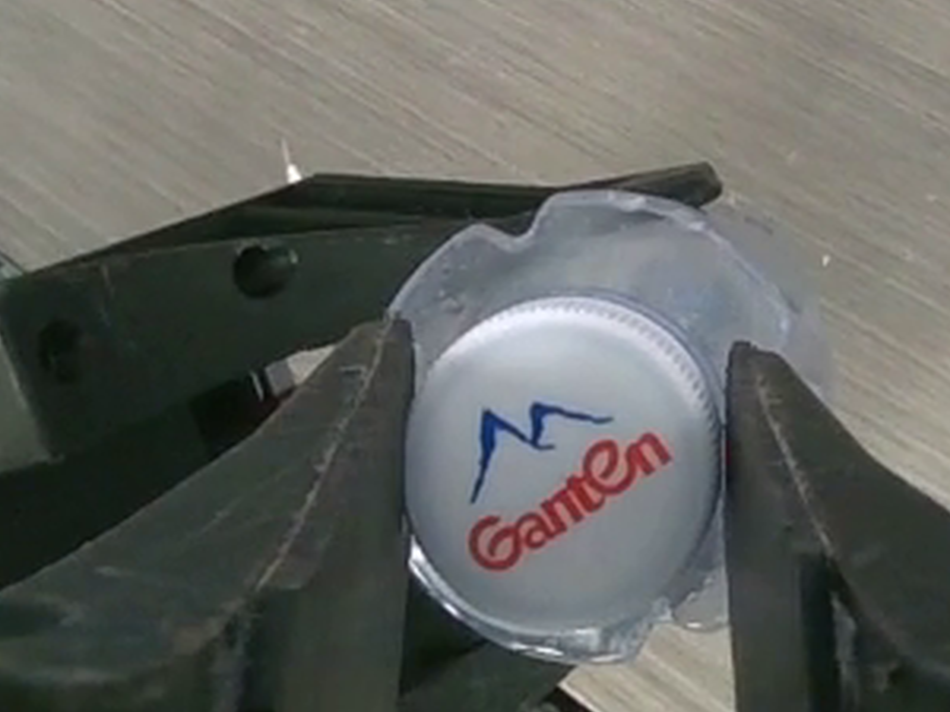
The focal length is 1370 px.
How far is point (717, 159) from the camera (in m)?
0.420
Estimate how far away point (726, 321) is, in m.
0.155
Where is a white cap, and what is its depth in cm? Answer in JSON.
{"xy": [568, 419], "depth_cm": 13.3}
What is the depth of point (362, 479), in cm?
10.7
